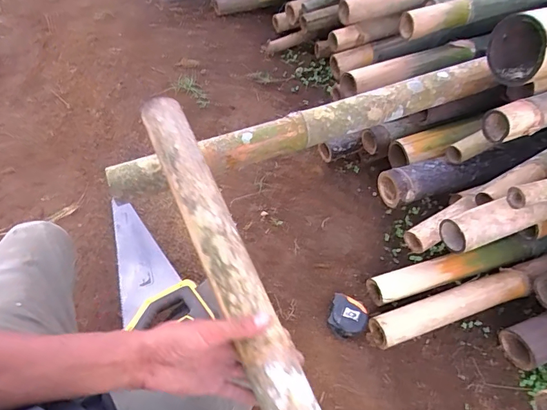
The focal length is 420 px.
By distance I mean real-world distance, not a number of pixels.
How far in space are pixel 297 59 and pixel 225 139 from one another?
737 millimetres

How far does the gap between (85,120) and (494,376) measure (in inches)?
46.11

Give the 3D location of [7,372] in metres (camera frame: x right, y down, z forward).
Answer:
(-0.247, 0.156, 0.381)

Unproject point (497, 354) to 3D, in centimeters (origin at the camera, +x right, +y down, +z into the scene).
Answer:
(43.0, 28.8, 80.9)

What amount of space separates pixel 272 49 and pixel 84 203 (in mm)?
752

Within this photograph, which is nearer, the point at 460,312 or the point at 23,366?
the point at 23,366

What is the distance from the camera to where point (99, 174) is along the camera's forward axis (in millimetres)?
1060

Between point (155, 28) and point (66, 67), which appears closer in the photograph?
point (66, 67)

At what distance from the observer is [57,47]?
1.416 meters

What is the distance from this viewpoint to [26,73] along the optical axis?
1357mm

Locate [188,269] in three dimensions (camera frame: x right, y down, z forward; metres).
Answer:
(-0.182, 0.136, 0.881)

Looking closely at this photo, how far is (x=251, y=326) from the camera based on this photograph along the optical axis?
427 mm

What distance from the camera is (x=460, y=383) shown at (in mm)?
762

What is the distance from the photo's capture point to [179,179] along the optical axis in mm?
519

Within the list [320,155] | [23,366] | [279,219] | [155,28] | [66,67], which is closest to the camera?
[23,366]

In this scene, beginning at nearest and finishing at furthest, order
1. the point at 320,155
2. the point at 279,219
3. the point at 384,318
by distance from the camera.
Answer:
the point at 384,318
the point at 279,219
the point at 320,155

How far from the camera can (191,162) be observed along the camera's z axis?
1.726ft

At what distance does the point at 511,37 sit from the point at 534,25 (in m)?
0.042

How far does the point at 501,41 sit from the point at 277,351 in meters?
0.580

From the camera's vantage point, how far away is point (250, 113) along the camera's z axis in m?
1.187

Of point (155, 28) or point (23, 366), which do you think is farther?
point (155, 28)

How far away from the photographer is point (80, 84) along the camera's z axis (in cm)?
125.9

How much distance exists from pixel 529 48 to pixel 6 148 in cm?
125.6
